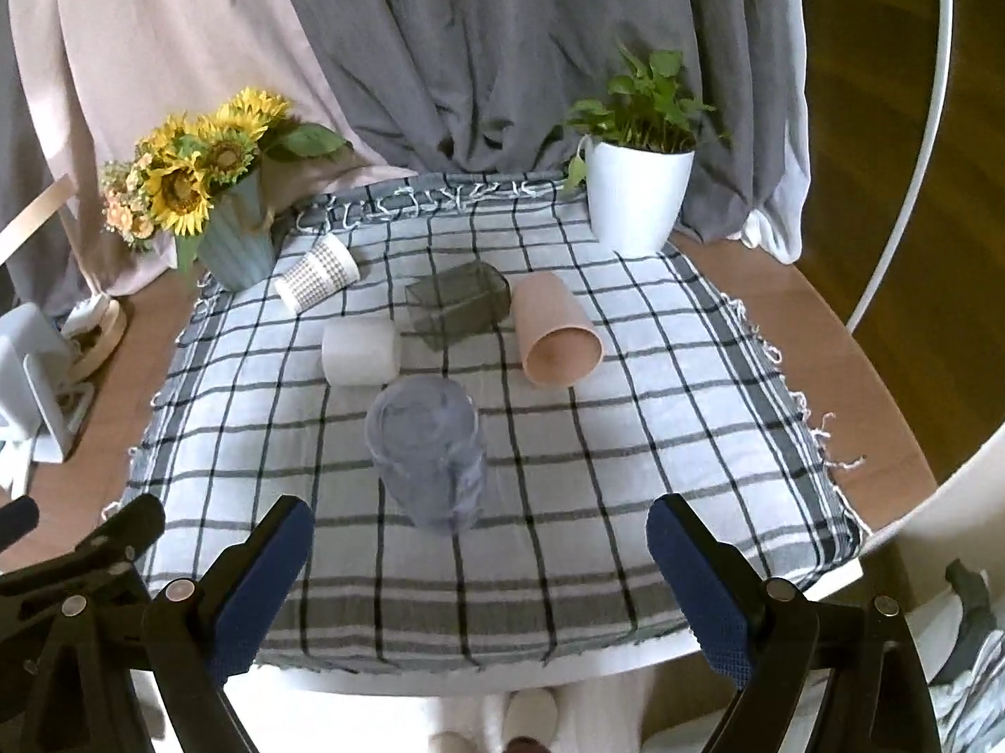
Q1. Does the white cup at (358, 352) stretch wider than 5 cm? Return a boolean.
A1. true

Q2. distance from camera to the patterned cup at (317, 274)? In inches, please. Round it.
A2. 19 in

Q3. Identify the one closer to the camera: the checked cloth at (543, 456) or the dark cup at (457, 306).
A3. the checked cloth

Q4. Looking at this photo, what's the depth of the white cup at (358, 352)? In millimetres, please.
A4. 378 mm

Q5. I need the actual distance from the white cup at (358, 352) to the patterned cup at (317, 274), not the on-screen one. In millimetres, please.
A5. 165 mm

